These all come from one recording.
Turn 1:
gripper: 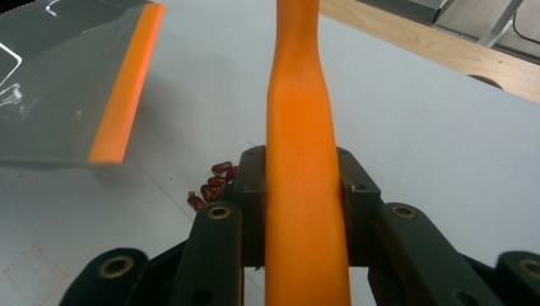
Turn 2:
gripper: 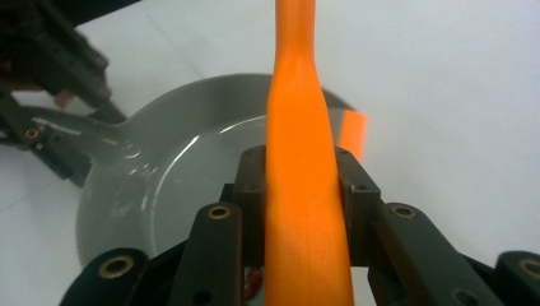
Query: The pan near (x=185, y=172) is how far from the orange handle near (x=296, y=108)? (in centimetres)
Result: 12.6 cm
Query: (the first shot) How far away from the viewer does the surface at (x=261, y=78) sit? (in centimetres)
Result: 30.3 cm
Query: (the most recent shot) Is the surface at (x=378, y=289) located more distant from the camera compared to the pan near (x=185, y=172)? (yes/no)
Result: No
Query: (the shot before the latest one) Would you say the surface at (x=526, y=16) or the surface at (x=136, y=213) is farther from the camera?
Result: The surface at (x=526, y=16)
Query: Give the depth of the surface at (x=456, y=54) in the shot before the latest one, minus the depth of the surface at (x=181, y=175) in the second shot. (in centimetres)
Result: 14.9 cm
